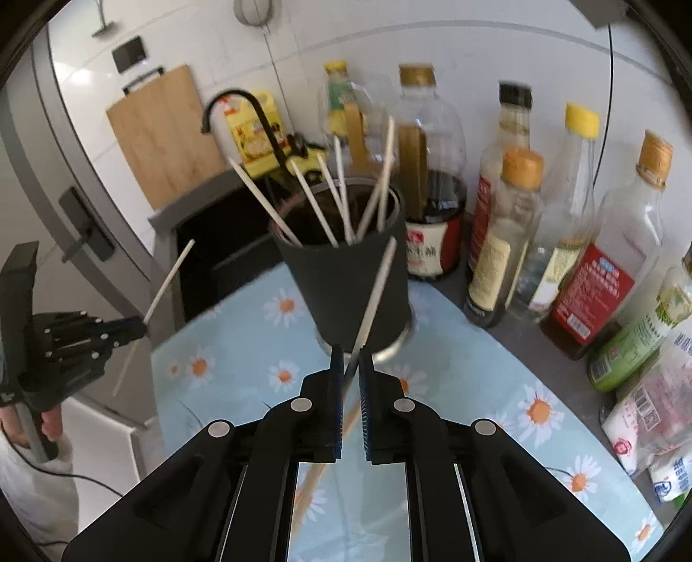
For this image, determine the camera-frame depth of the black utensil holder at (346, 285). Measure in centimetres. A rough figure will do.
19
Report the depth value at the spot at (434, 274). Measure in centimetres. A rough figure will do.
33
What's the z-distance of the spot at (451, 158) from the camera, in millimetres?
226
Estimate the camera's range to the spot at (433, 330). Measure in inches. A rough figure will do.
12
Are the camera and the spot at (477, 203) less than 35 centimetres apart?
Yes
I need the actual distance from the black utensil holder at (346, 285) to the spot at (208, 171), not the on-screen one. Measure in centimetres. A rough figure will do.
68
